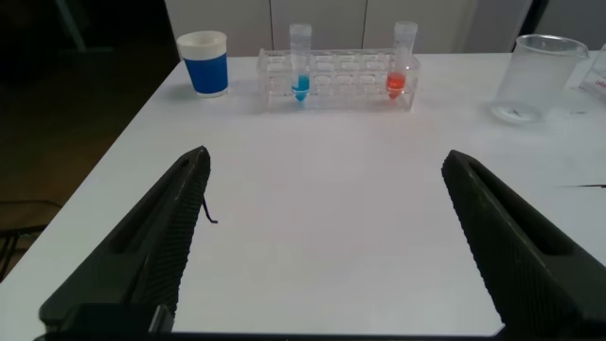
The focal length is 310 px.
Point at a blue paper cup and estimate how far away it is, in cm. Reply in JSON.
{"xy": [203, 45], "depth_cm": 46.0}
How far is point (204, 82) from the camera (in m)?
0.51
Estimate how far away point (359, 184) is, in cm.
35.6
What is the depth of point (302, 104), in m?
0.49
